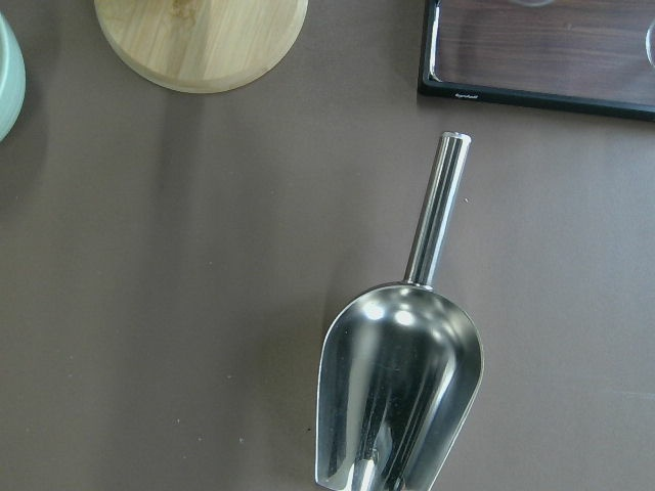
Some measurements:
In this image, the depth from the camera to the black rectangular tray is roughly 340mm.
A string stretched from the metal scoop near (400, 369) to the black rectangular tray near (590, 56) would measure 262mm.
